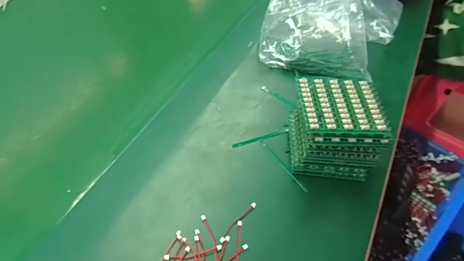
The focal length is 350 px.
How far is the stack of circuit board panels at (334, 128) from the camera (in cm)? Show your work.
Edges: (288, 133), (391, 132)
Real size ≈ 12.0 cm
Size in pixels = √((391 - 288)² + (133 - 132)²) = 103 px
Depth = focal length · real size / size in pixels = 350 · 12.0 / 103 = 40.8 cm
